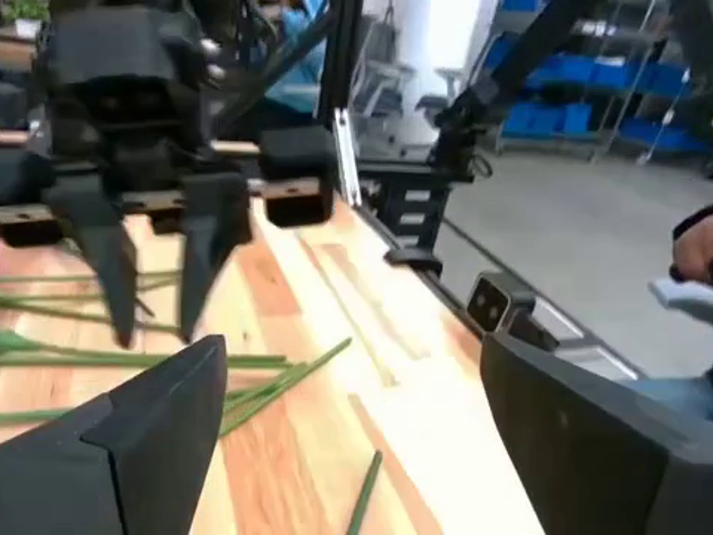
Of the spot at x=495, y=192 and the spot at x=556, y=167, which has the smaller depth? Answer in a sentence.
=> The spot at x=495, y=192 sits closer.
Which is the far one, the spot at x=542, y=244 or the spot at x=152, y=459? Tell me briefly.
=> The spot at x=542, y=244, by depth.
Check whether the spot at x=578, y=231 lies at a greater depth than the spot at x=517, y=442.
=> Yes
Measure the spot at x=556, y=167 to the spot at x=542, y=244, straight line. Answer in meters. Tell me briefly.
=> Somewhere around 2.42 m.
how far the spot at x=495, y=192 from the spot at x=152, y=459
Answer in meters. Tell me briefly.
=> Around 4.20 m, point to point.
